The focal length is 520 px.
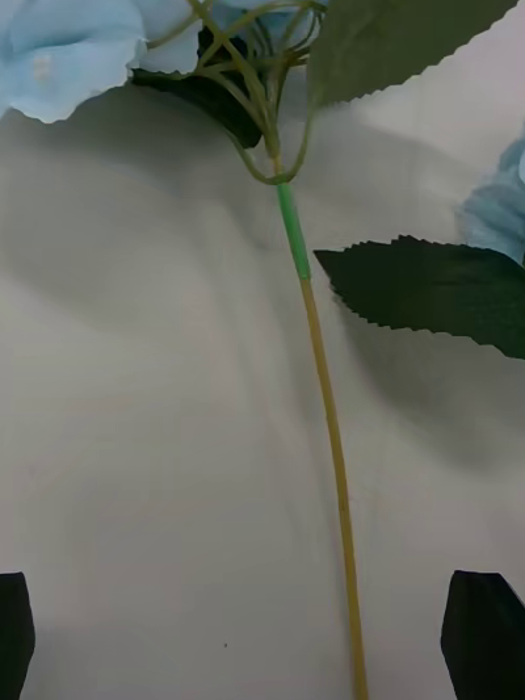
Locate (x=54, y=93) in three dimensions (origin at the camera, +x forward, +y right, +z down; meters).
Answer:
(0.106, -0.045, -0.055)

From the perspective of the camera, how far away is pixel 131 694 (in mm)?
135

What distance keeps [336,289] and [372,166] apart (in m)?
0.063

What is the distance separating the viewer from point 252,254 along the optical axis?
0.181 metres

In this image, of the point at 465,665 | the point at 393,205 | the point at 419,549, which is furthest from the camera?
the point at 393,205

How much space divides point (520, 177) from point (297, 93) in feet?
0.303

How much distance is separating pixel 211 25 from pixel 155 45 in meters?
0.019

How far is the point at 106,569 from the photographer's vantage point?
0.139 m

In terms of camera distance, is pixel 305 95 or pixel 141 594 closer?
pixel 141 594

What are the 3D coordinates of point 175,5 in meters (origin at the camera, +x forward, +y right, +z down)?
(0.117, -0.020, -0.081)

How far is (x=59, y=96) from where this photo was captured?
0.345 feet

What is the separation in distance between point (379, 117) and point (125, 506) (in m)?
0.190

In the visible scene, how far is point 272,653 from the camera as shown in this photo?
153 mm

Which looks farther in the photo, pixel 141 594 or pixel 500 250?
pixel 500 250

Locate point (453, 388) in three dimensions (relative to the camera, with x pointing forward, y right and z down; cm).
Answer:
(20.7, 7.5, 1.5)

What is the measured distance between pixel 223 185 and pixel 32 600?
0.141 meters

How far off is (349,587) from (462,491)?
0.060 meters

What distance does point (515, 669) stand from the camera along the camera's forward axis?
8.8 centimetres

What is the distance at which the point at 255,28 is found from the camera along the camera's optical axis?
5.79 inches

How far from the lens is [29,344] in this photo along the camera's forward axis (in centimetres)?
14.3

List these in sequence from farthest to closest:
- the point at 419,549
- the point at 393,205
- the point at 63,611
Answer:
the point at 393,205 > the point at 419,549 > the point at 63,611

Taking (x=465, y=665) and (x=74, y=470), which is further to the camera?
(x=74, y=470)

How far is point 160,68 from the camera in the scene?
5.15 inches
